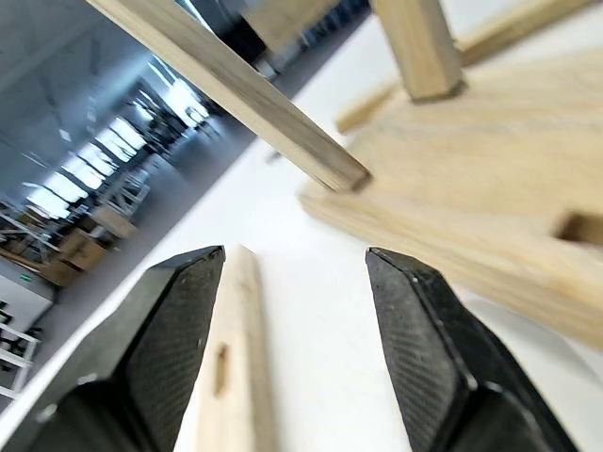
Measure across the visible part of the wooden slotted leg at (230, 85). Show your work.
True size ~ 2.6 cm
Endpoints: (217, 102), (247, 64)
Size in pixels = sqrt((247 - 217)**2 + (102 - 64)**2) = 48 px
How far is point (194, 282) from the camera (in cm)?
7.9
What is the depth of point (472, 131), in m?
0.16
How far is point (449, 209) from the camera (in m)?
0.13
